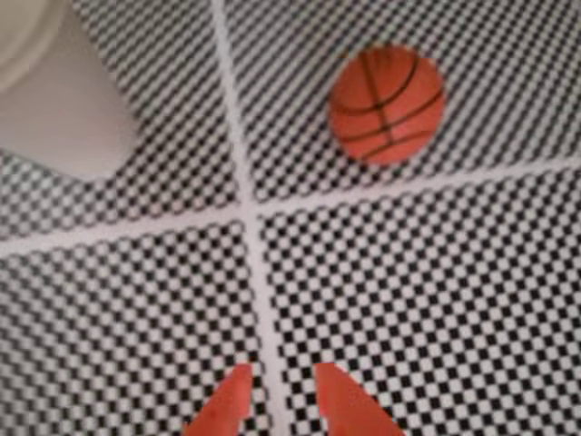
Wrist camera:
Operator: Find the true width of the small orange basketball. (Unit: inches)
Robot: 2.1
Operator: Need depth of the cream-white paper cup from the camera. (Unit: inches)
Robot: 4.8
Operator: Range to the small orange basketball, in inches?
Robot: 5.6
